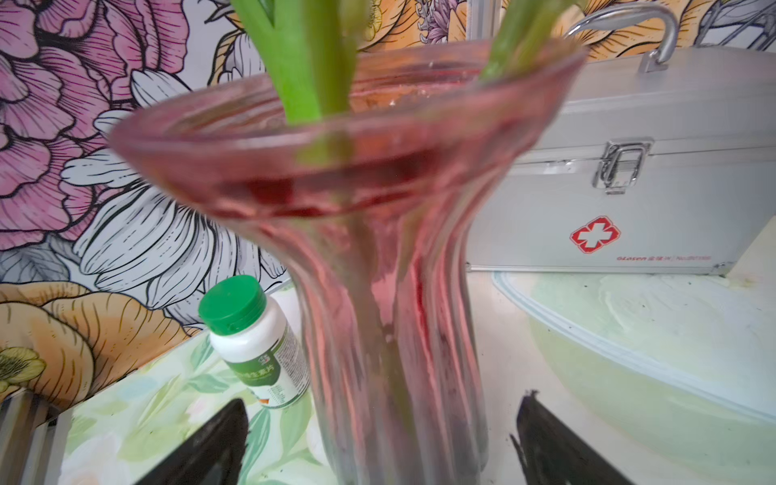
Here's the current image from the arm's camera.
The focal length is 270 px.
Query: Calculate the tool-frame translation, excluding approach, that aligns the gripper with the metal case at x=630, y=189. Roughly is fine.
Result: 21 cm right, then 3 cm up
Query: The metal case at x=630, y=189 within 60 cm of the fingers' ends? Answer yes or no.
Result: Yes
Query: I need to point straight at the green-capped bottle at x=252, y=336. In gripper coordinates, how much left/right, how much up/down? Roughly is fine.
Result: 9 cm left, then 4 cm down
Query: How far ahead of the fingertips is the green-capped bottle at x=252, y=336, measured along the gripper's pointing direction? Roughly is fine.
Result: 8 cm
